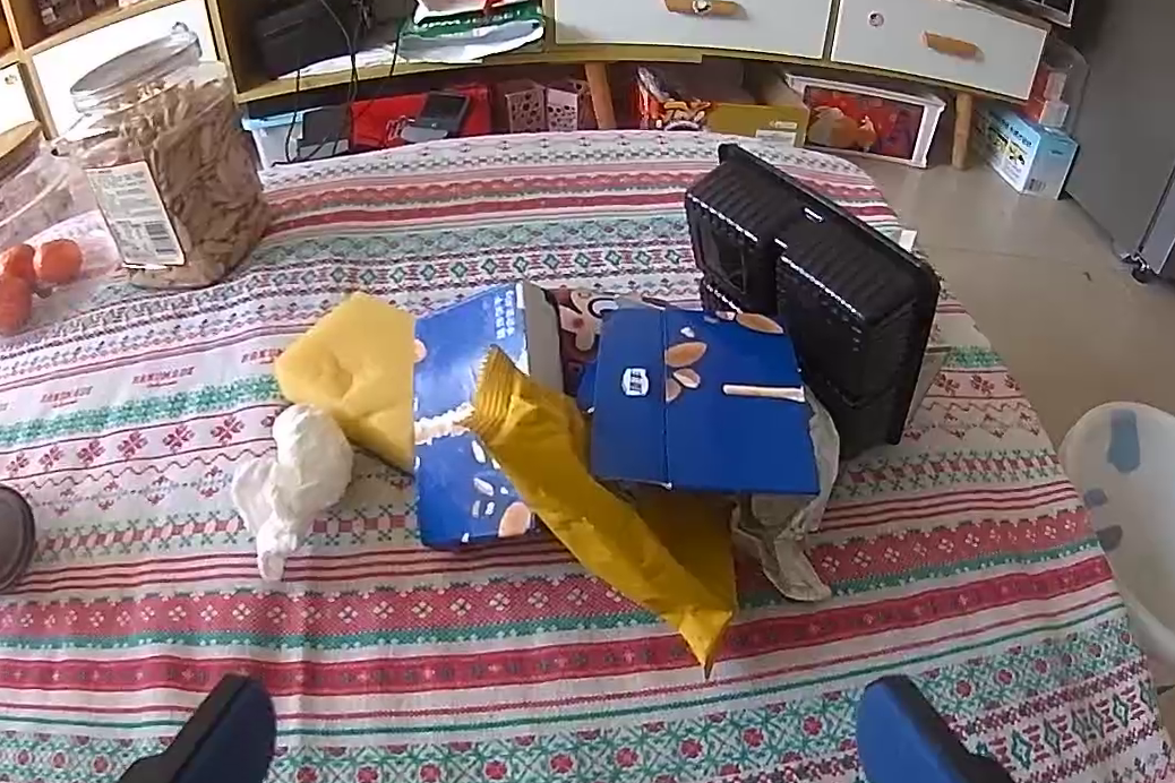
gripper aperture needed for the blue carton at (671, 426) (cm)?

7.0

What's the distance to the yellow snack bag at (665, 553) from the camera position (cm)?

20.4

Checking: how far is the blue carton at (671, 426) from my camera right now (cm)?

21.4

